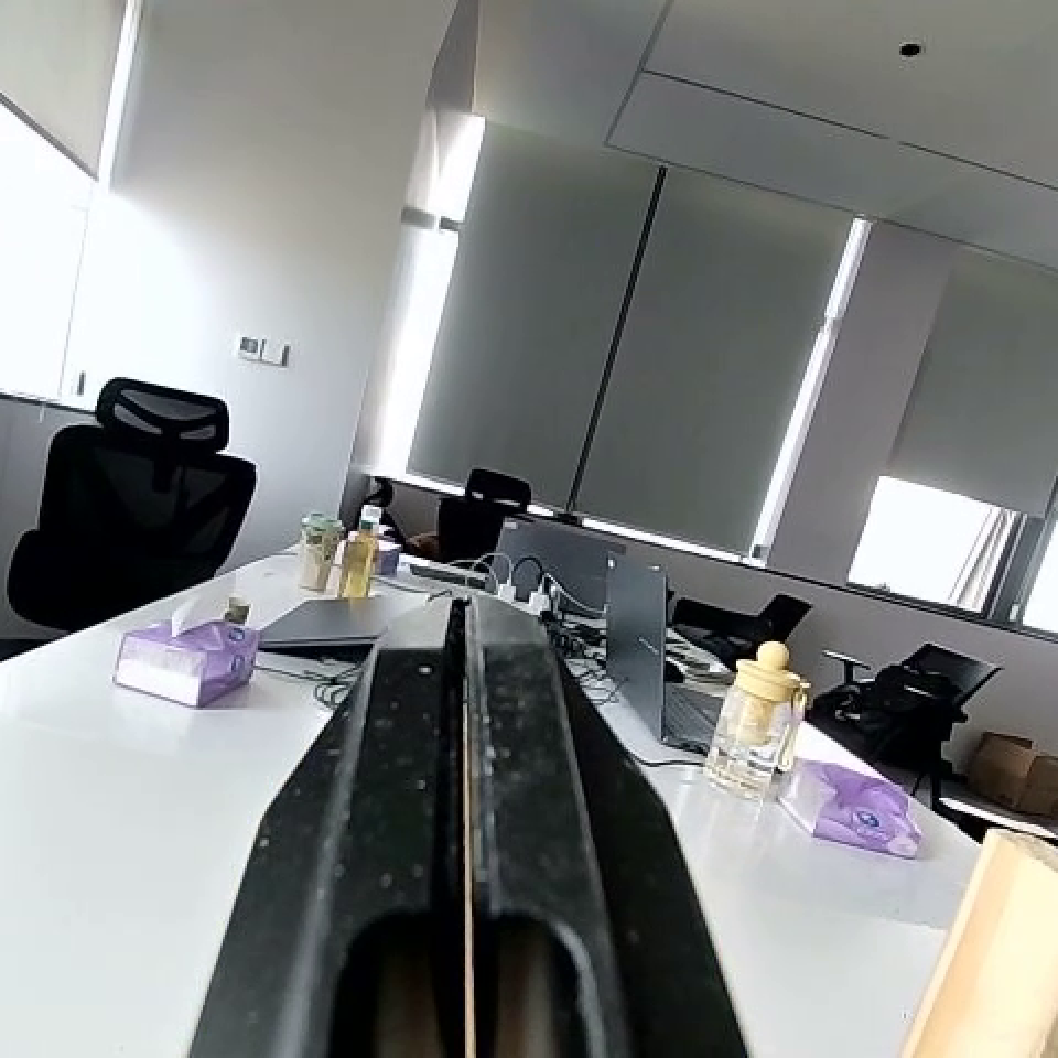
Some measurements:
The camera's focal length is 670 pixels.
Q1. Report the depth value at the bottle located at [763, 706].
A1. I'd estimate 0.787 m.

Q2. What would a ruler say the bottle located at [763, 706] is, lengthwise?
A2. About 0.185 m, I think.

